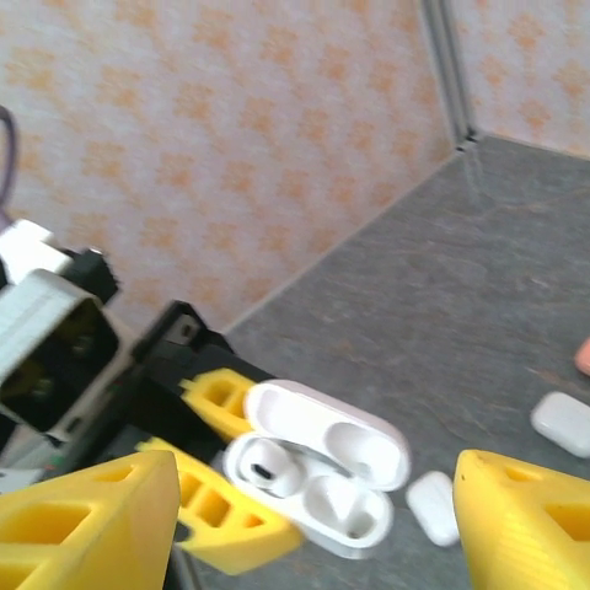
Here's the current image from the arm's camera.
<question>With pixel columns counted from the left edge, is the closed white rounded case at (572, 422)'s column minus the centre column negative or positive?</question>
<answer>positive</answer>
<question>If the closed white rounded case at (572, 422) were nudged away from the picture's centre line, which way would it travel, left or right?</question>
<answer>right</answer>
